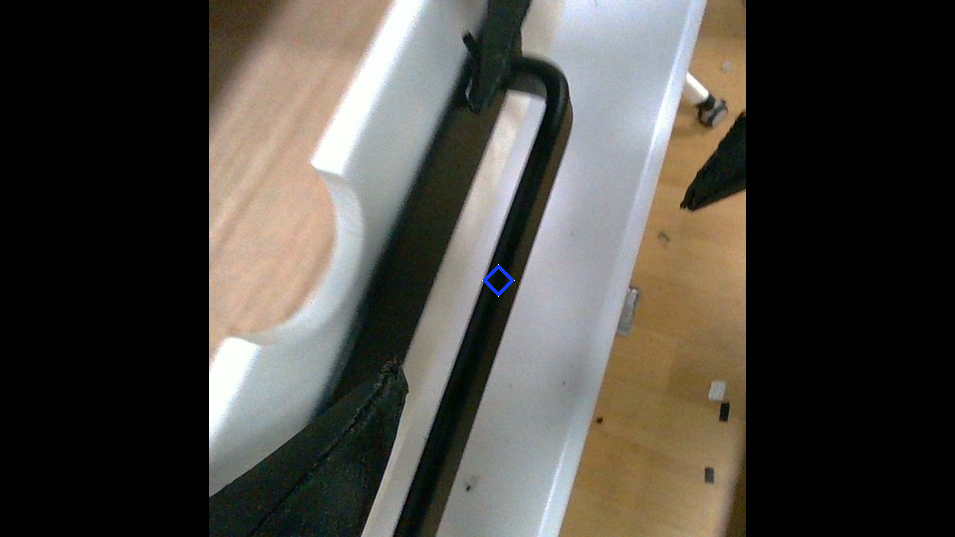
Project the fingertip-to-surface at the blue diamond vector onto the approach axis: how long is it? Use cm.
roughly 3 cm
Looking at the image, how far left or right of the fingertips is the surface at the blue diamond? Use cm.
left by 2 cm
